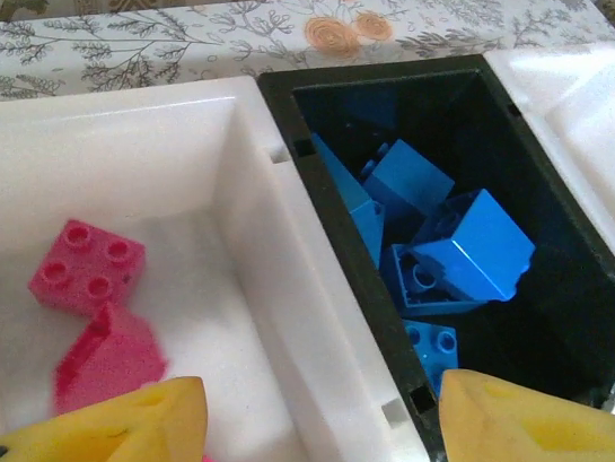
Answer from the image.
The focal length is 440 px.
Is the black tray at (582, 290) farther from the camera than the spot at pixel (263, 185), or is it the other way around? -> the black tray at (582, 290)
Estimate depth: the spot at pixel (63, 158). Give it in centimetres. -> ~14.5 cm
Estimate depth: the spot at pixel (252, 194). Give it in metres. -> ~0.162 m
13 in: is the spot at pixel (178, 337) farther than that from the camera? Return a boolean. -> false
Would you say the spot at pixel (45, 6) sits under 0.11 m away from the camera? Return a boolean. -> false
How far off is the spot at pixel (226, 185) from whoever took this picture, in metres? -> ~0.185 m
